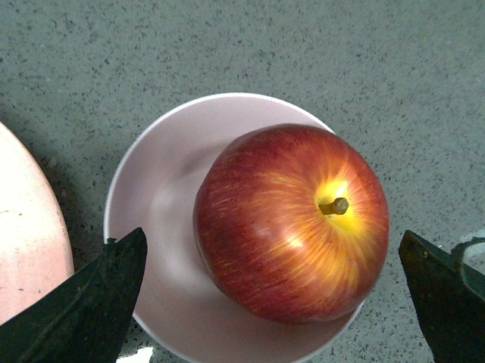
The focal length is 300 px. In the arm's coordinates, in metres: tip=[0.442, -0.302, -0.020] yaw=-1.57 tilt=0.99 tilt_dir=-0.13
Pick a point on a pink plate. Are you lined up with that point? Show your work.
Pink plate: pixel (26, 242)
Spot straight below the gripper: (272, 240)
Error right in the picture ≈ -0.095 m
Error up in the picture ≈ 0.006 m
Picture right, in the arm's axes = (cos(yaw), sin(yaw)) = (cos(-1.57), sin(-1.57)) = (0.001, -1.000)
Picture up, in the arm's axes = (-sin(yaw), cos(yaw)) = (1.000, 0.001)
Move = error right × picture right + error up × picture up = -0.095 × (0.001, -1.000) + 0.006 × (1.000, 0.001) = (0.006, 0.095) m
Target = tip + move = (0.442, -0.302) + (0.006, 0.095) = (0.448, -0.207) m
Distance to move = √(0.006² + 0.095²) = 0.095 m
Lined up (within 0.02 m)? 0.095 ≥ 0.02, so no
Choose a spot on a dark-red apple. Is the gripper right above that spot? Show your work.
Dark-red apple: pixel (292, 222)
Spot straight below the gripper: (272, 240)
Error right in the picture ≈ 0.004 m
Error up in the picture ≈ 0.004 m
Picture right, in the arm's axes = (cos(yaw), sin(yaw)) = (cos(-1.57), sin(-1.57)) = (0.001, -1.000)
Picture up, in the arm's axes = (-sin(yaw), cos(yaw)) = (1.000, 0.001)
Move = error right × picture right + error up × picture up = 0.004 × (0.001, -1.000) + 0.004 × (1.000, 0.001) = (0.004, -0.004) m
Target = tip + move = (0.442, -0.302) + (0.004, -0.004) = (0.446, -0.306) m
Distance to move = √(0.004² + (-0.004)²) = 0.006 m
Lined up (within 0.02 m)? 0.006 < 0.02, so yes
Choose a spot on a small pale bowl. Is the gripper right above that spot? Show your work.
Small pale bowl: pixel (155, 190)
Spot straight below the gripper: (272, 240)
Error right in the picture ≈ -0.044 m
Error up in the picture ≈ 0.034 m
Picture right, in the arm's axes = (cos(yaw), sin(yaw)) = (cos(-1.57), sin(-1.57)) = (0.001, -1.000)
Picture up, in the arm's axes = (-sin(yaw), cos(yaw)) = (1.000, 0.001)
Move = error right × picture right + error up × picture up = -0.044 × (0.001, -1.000) + 0.034 × (1.000, 0.001) = (0.034, 0.044) m
Target = tip + move = (0.442, -0.302) + (0.034, 0.044) = (0.476, -0.258) m
Distance to move = √(0.034² + 0.044²) = 0.056 m
Lined up (within 0.02 m)? 0.056 ≥ 0.02, so no
